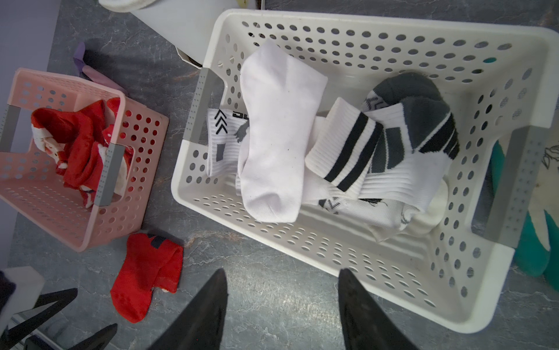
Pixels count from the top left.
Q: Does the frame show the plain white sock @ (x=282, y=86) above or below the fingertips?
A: above
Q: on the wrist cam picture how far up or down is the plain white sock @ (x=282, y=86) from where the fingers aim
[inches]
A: up: 2.7 inches
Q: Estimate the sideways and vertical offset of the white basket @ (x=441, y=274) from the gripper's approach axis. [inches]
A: right: 5.8 inches, then down: 2.9 inches
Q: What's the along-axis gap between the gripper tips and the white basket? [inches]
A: about 2.4 inches
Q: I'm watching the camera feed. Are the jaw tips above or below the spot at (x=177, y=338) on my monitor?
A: above
